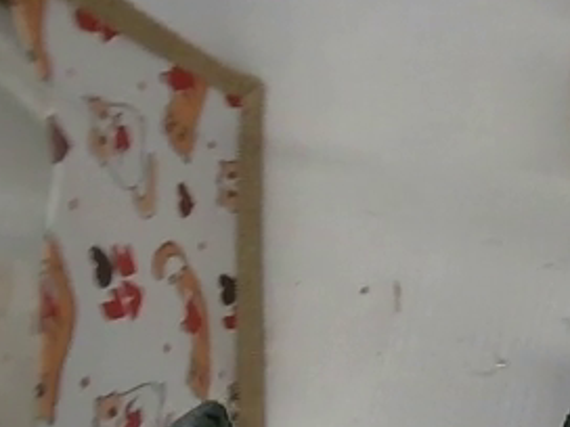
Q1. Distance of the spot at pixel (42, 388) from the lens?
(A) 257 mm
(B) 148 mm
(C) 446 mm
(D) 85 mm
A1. (A)

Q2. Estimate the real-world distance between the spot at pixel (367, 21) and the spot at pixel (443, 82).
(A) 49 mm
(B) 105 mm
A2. (A)

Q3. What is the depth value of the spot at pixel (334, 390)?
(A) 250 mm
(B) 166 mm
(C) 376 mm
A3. (C)

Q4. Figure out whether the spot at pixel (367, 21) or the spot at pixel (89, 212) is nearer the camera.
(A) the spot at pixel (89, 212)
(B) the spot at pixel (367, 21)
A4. (A)

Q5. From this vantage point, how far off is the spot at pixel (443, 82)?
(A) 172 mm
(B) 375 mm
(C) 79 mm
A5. (B)

